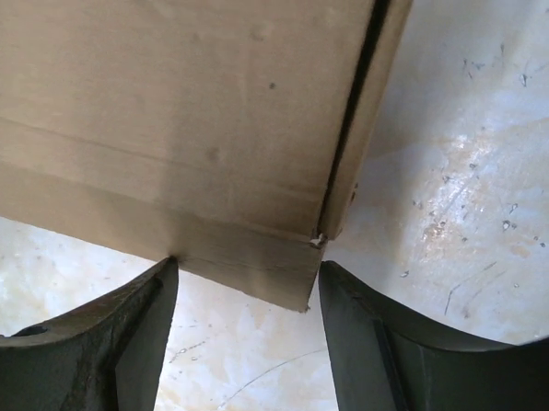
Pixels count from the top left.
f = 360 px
Operator: What is the depth gap between the gripper fingertips and the cardboard at (153, 129), along the approach direction only? Measure in centimeters. Format: JSON
Robot: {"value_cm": 1.2}
Operator: Does the cardboard at (153, 129) lie on the left-hand or right-hand side of the gripper? Format: JSON
Robot: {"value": "left"}
